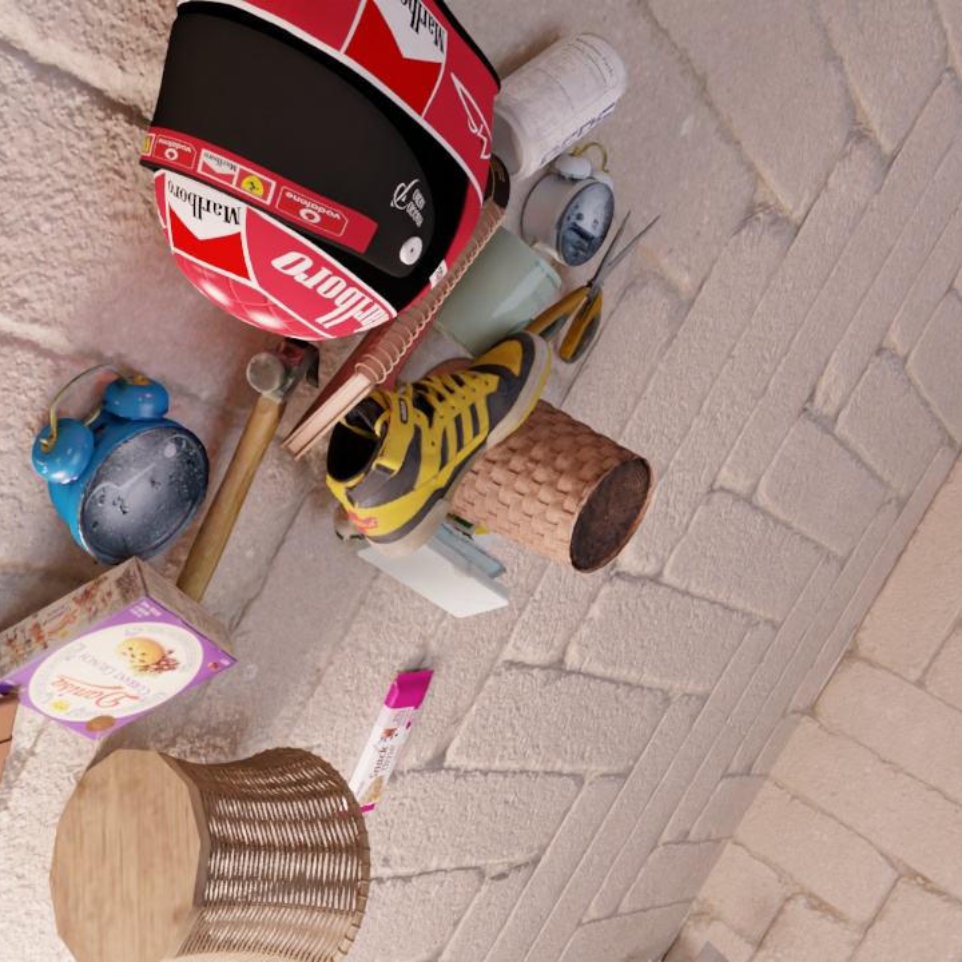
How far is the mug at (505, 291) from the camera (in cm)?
112.8
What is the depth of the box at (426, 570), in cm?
122.8
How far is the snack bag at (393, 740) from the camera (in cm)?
142.5
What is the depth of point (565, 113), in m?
1.011
